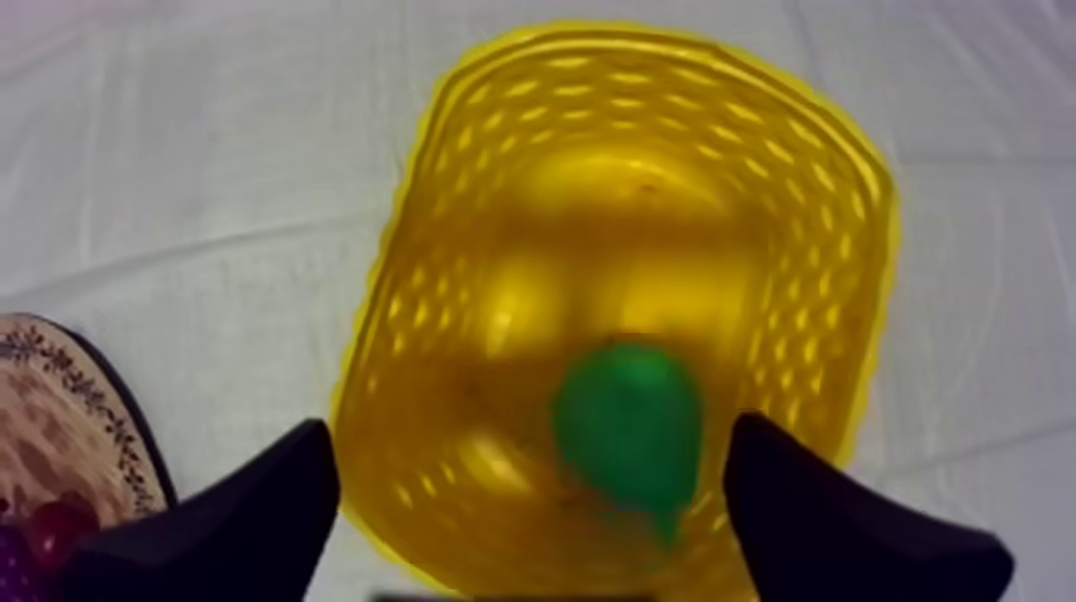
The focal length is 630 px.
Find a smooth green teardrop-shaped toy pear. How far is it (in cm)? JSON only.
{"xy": [628, 426], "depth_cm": 24.6}
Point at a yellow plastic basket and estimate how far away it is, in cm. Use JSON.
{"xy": [831, 192], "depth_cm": 23.6}
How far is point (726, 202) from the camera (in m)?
0.300
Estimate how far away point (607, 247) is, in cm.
30.4
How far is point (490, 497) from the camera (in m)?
0.260
